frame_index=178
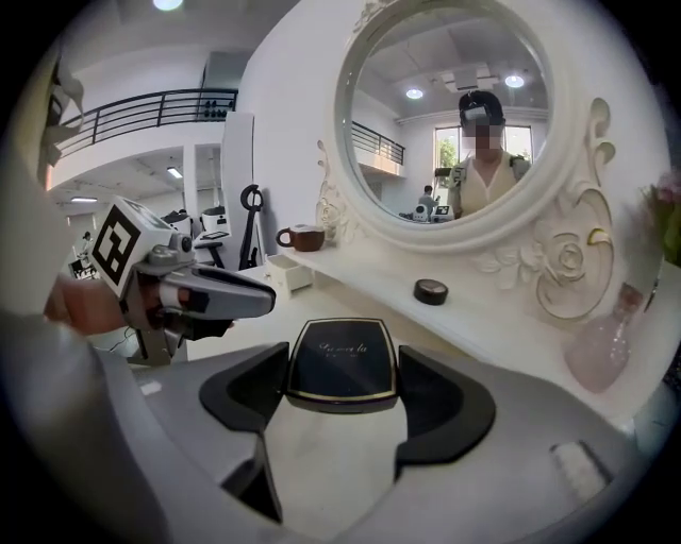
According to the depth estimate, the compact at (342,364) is 9.7cm from the camera.
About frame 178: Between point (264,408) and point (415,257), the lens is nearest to point (264,408).
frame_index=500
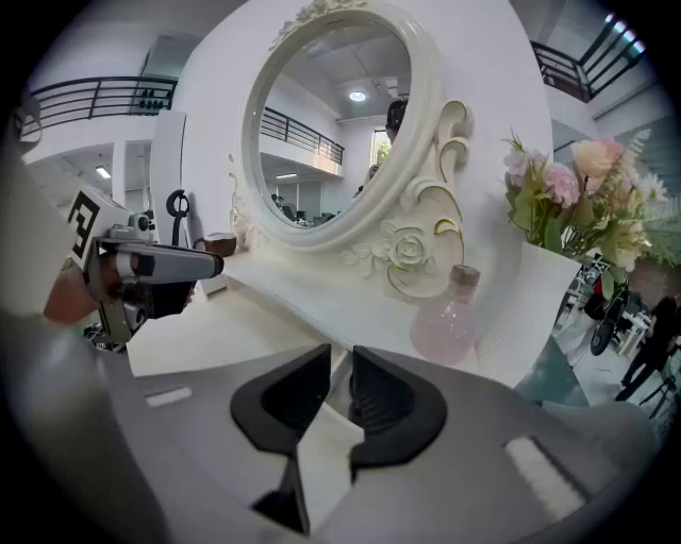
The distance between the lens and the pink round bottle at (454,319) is 14.5cm.
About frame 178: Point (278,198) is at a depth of 82.6cm.
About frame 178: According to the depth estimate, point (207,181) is 269.9cm from the camera.
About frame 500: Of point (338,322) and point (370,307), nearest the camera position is point (338,322).
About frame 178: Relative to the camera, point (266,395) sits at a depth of 7.2cm.
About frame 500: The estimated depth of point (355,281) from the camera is 30.8cm.
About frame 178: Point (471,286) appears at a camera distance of 22.1cm.
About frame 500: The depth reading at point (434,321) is 16.1cm.
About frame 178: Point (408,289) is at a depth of 24.7cm.
